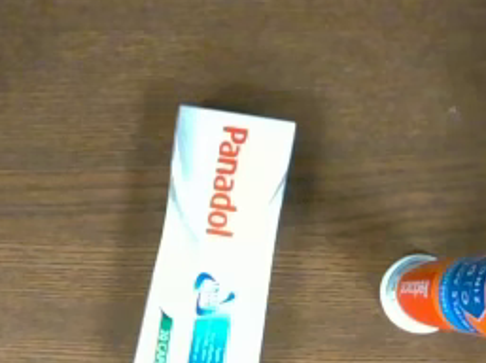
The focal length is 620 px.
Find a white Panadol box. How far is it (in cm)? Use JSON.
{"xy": [207, 307], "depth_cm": 25.1}
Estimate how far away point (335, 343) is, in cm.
27.6
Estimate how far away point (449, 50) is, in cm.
29.1
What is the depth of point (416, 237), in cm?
28.0
